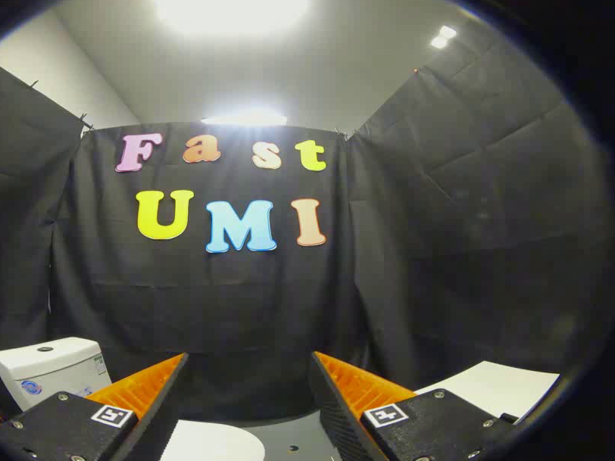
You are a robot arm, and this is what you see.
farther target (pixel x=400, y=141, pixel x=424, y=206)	Pixel x=400, y=141
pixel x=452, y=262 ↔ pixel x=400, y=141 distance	70 centimeters
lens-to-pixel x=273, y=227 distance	128 centimeters
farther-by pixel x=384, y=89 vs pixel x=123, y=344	167 centimeters
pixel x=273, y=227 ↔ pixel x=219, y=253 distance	32 centimeters
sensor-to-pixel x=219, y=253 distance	113 centimeters
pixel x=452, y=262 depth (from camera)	79 centimeters
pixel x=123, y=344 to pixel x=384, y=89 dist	359 centimeters
